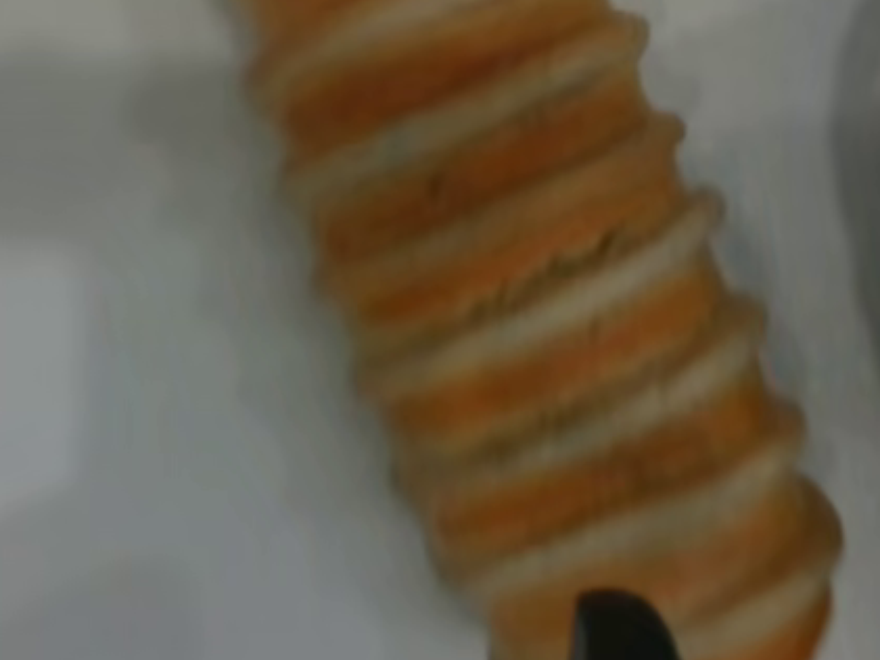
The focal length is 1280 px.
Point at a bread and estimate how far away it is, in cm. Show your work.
Location: (554, 341)
Edge pixels: (355, 358), (721, 215)
Span in the image = √((721 − 355)² + (358 − 215)²) = 393 px
True span ≈ 6.5 cm
Distance = focal length × true span ÷ span in the image = 1280 × 6.5 ÷ 393 = 21.2 cm
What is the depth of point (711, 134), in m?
0.242
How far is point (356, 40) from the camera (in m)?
0.189
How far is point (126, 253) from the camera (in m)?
0.228
